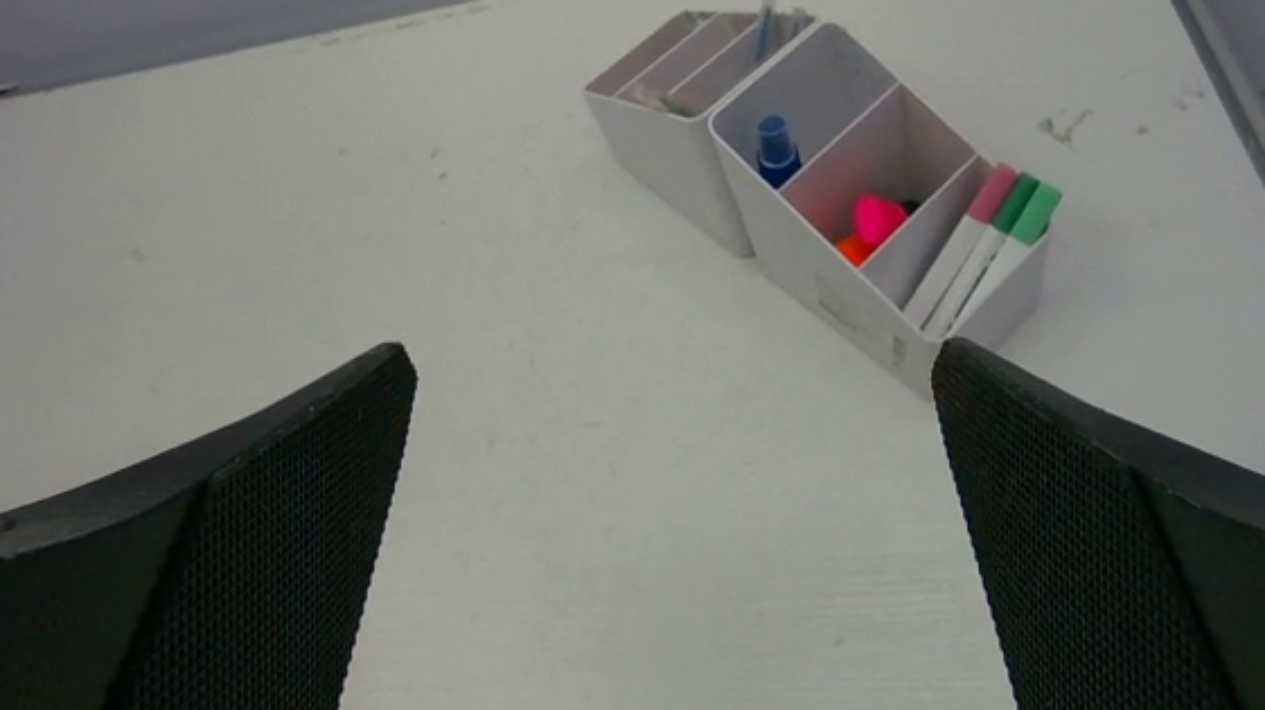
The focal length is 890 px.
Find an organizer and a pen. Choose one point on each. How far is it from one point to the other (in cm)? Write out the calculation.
Organizer: pixel (867, 136), depth ≈ 46.8 cm
Pen: pixel (995, 188), depth ≈ 44.4 cm
Gap in the image plane ≈ 6.6 cm
Depth gap = 46.8 − 44.4 = 2.4 cm
Total distance = √(gap in the image plane² + depth gap²) = √(6.6² + 2.4²) = 7.0 cm
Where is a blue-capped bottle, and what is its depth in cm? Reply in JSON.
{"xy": [781, 161], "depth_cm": 45.4}
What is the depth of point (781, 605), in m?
0.436
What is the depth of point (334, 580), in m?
0.116
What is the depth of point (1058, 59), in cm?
59.6
